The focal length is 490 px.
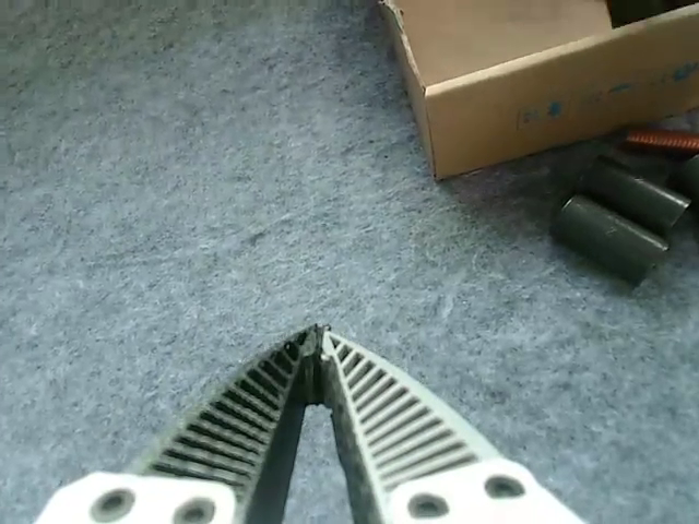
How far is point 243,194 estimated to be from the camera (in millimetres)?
231

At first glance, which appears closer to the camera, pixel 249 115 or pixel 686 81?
pixel 686 81

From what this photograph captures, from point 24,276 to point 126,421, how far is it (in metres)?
0.103

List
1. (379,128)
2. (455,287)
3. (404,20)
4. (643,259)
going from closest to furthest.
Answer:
(643,259) < (455,287) < (379,128) < (404,20)

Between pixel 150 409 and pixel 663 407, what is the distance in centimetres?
18.2

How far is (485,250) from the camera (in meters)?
0.188

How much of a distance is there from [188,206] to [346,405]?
165mm

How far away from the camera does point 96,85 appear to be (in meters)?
0.294

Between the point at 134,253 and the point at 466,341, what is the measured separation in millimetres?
157

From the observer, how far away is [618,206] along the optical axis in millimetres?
171

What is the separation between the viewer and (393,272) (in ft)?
0.638

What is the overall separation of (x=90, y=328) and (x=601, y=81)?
22.7 centimetres

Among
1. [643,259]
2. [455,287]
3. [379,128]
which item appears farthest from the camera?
[379,128]

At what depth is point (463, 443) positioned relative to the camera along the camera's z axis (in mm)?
88

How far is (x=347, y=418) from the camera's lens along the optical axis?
0.099 m

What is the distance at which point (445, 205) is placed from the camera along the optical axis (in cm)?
20.1

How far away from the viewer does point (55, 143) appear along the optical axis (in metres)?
0.282

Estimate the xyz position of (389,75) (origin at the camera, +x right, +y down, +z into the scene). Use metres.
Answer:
(0.019, -0.090, 0.239)

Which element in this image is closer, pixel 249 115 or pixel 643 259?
pixel 643 259

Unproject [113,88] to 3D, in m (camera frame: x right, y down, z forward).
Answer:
(-0.138, -0.101, 0.289)

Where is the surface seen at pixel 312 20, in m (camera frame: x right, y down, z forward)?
(-0.020, -0.132, 0.270)

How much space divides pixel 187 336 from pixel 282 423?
0.120 m
